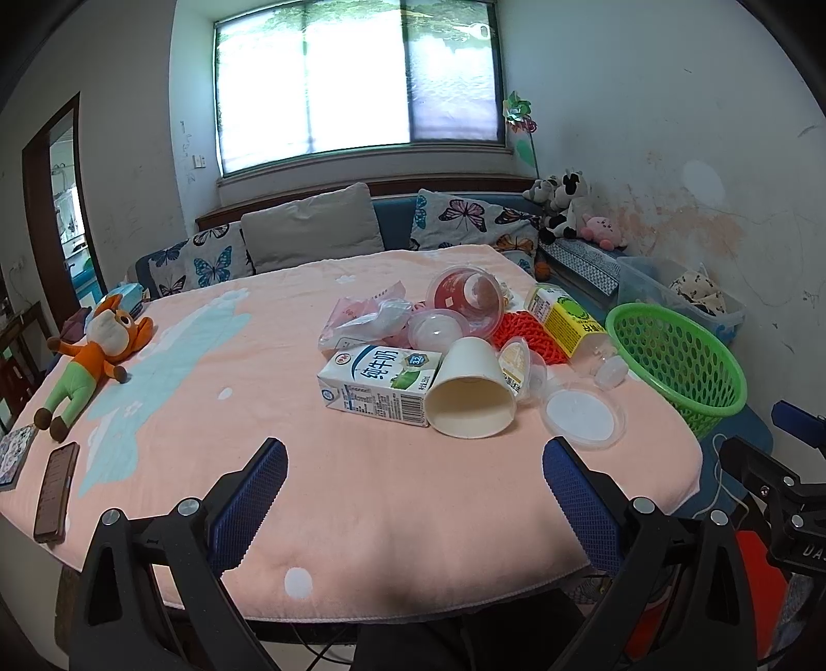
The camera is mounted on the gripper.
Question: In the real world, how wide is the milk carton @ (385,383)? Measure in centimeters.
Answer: roughly 7.0 cm

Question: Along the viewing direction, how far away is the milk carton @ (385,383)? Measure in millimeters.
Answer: roughly 273 mm

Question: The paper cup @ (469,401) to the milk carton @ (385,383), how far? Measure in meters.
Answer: roughly 0.073 m

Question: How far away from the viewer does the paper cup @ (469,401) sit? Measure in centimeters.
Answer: roughly 26.6 cm

